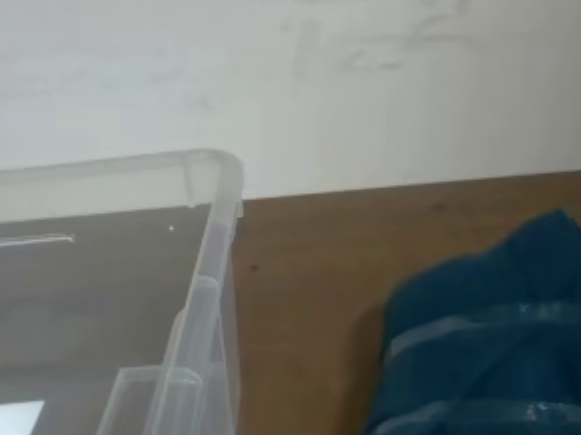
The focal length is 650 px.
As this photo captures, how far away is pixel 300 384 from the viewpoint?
37.5 cm

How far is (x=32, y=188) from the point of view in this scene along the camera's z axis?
34.4 centimetres

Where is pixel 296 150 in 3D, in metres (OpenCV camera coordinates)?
(0.005, -0.062, 0.617)

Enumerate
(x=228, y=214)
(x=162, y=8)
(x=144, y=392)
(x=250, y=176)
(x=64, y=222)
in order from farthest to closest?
(x=250, y=176)
(x=162, y=8)
(x=144, y=392)
(x=64, y=222)
(x=228, y=214)

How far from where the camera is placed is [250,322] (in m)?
0.437

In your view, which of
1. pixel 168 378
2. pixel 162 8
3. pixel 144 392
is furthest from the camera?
pixel 162 8

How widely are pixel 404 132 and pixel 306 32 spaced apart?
12.7 centimetres

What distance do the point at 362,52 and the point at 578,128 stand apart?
0.211 m

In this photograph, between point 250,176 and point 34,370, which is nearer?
point 34,370

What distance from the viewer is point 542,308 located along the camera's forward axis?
1.013 ft

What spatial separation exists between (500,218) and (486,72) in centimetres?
13.4

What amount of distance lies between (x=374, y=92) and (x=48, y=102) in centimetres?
29.8

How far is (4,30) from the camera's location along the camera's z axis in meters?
0.573

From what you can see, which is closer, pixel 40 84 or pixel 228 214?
pixel 228 214

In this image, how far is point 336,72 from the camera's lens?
23.10 inches

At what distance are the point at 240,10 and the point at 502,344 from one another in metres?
0.382

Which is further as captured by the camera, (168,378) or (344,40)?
(344,40)

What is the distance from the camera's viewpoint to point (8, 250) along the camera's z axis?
1.176 feet

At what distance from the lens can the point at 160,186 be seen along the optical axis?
1.116 ft

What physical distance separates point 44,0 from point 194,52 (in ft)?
0.437

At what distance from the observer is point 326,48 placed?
0.579m

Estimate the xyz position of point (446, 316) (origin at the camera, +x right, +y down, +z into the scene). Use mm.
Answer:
(78, 50, 326)

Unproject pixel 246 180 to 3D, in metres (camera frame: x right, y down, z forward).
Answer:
(-0.043, -0.035, 0.631)
